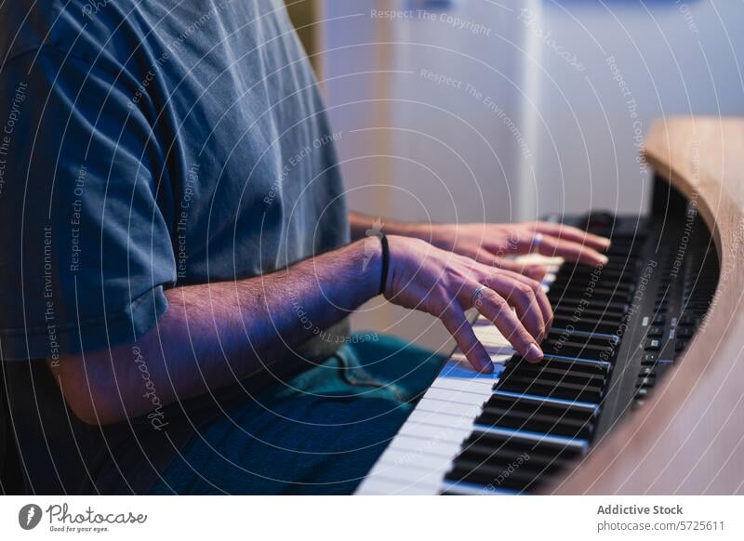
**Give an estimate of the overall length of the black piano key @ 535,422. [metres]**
About 0.087 metres

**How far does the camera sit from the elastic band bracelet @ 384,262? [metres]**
About 1.072 metres

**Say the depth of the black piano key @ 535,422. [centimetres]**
About 95.0 centimetres

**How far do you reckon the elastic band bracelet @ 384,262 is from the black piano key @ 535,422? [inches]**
About 8.2 inches

